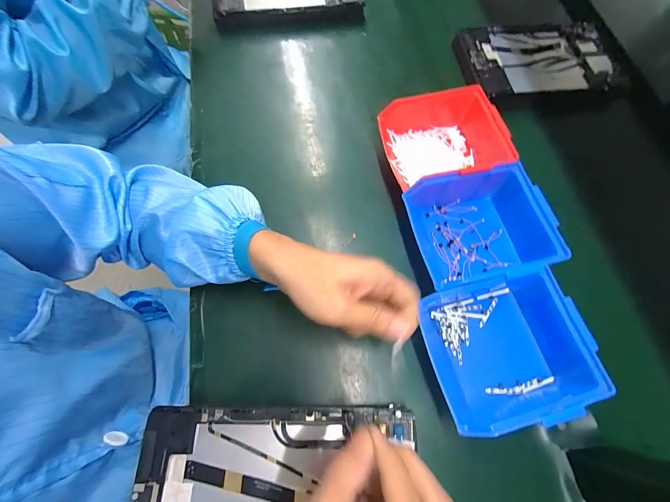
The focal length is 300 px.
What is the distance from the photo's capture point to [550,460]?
28.9 cm

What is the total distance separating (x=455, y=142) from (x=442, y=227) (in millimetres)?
135

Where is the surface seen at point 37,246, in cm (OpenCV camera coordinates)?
(-24.2, -0.4, 24.4)

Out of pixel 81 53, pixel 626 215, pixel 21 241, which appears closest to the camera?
pixel 21 241

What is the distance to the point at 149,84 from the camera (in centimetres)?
57.2

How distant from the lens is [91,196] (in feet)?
0.938

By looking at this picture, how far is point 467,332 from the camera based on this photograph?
330mm

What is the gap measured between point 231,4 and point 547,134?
55.5cm

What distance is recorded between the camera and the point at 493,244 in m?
0.365

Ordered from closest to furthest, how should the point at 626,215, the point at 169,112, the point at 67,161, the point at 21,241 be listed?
1. the point at 21,241
2. the point at 67,161
3. the point at 626,215
4. the point at 169,112

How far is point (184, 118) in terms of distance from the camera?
62.9 centimetres

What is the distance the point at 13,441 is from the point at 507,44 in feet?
2.397

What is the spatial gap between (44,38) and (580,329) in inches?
26.83

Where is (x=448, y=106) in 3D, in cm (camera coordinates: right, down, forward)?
(14.6, -18.5, 38.3)

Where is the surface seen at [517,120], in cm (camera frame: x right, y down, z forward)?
(28.6, -20.5, 46.8)

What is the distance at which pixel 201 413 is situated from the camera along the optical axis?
27.0 cm

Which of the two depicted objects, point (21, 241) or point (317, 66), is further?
point (317, 66)

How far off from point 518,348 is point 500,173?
19.5cm

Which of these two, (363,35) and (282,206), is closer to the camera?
(282,206)

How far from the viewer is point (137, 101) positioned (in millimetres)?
549

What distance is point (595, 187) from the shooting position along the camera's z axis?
499 millimetres

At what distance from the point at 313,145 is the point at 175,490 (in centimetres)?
40.3

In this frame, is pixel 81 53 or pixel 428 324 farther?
pixel 81 53
